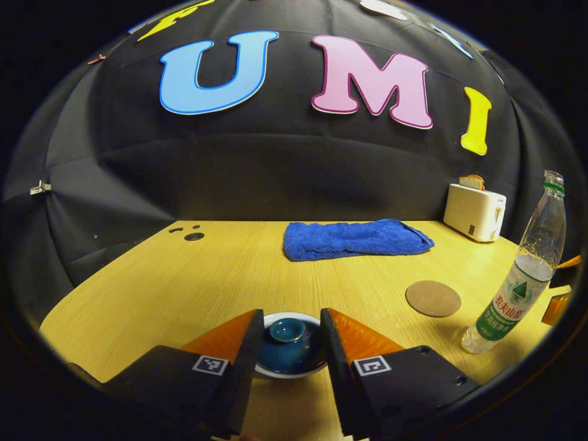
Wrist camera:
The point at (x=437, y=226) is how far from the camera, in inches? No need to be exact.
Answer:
20 in
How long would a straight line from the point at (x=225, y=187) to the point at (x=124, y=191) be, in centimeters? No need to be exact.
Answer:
37 cm
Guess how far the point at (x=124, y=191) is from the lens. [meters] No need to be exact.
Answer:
0.45 m
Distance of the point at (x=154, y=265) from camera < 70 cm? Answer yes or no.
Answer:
yes
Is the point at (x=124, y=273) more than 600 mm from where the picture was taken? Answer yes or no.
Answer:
no
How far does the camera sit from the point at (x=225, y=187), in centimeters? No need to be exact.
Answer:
50 cm
